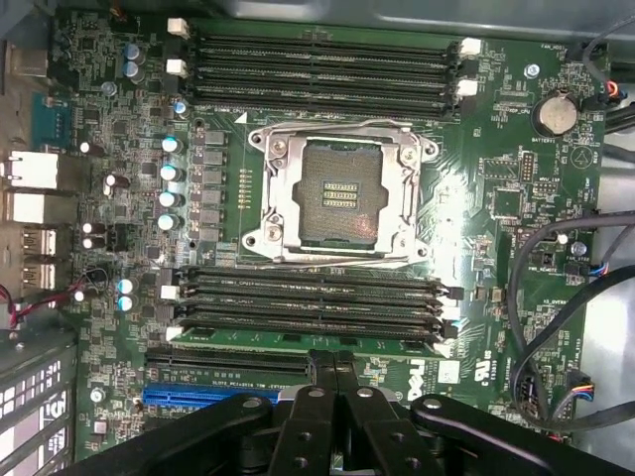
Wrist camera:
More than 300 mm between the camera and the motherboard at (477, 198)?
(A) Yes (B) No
(B) No
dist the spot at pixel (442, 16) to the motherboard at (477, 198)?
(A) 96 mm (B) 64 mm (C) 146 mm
(A) 96 mm
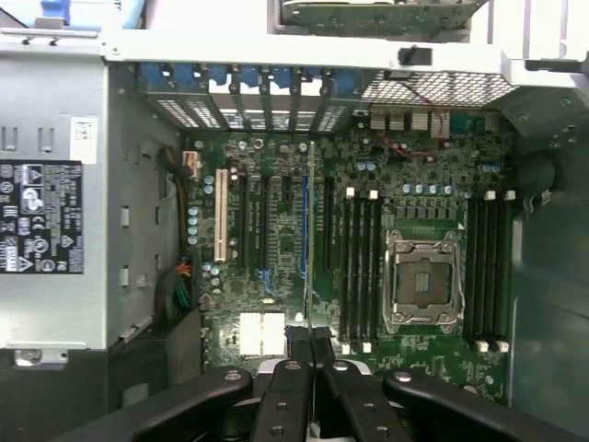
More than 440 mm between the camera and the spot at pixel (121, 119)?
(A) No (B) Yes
(A) No
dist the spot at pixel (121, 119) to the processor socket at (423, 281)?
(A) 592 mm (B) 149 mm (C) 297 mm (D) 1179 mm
(C) 297 mm
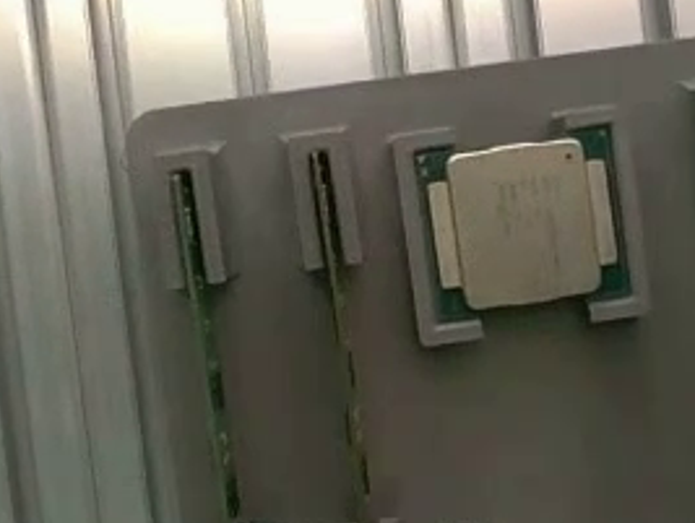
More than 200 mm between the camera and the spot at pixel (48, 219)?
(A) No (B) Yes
(B) Yes
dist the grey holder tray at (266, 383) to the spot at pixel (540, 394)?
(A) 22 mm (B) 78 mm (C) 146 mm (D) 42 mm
(B) 78 mm
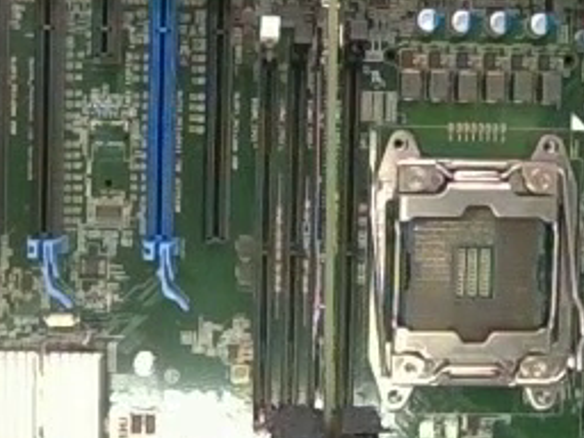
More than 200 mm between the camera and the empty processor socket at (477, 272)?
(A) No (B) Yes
(B) Yes
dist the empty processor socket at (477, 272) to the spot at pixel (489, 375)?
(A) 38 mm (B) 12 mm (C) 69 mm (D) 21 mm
(A) 38 mm
